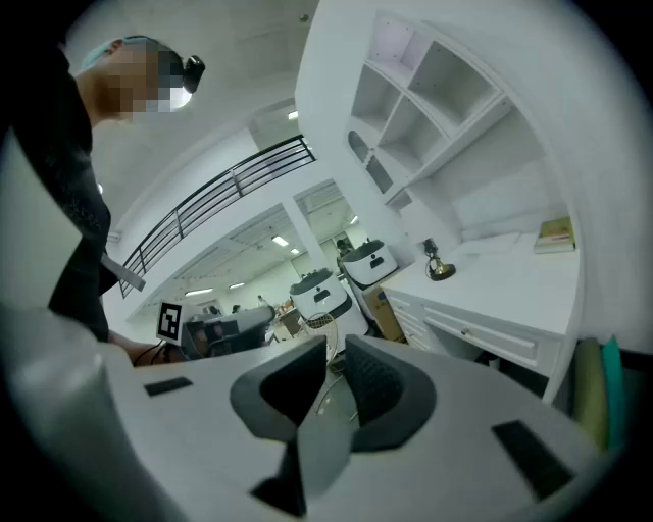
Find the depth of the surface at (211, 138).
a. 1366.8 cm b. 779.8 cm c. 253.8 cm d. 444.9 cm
c
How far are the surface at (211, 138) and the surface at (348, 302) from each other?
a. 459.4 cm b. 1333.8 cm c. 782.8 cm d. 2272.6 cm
a
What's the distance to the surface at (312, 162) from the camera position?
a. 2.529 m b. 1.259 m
a
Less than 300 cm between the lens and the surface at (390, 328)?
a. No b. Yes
b
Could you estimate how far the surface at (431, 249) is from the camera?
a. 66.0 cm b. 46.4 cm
a
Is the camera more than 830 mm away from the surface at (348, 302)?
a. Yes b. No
a
